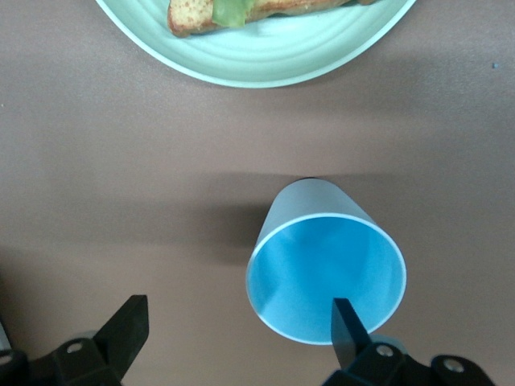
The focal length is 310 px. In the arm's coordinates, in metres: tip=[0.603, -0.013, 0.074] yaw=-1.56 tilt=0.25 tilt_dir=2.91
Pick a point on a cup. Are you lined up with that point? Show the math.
Cup: pixel (320, 249)
Spot straight below the gripper: (252, 243)
Gap right in the image ≈ 0.051 m
Gap up in the image ≈ -0.003 m
Image right, in the arm's axes = (cos(yaw), sin(yaw)) = (cos(-1.56), sin(-1.56)) = (0.011, -1.000)
Image up, in the arm's axes = (-sin(yaw), cos(yaw)) = (1.000, 0.011)
Move = gap right × image right + gap up × image up = 0.051 × (0.011, -1.000) + (-0.003) × (1.000, 0.011) = (-0.002, -0.051) m
Target = tip + move = (0.603, -0.013) + (-0.002, -0.051) = (0.601, -0.064) m
Length of the move = √((-0.002)² + (-0.051)²) = 0.051 m
Lined up (within 0.02 m)? 0.051 ≥ 0.02, so no
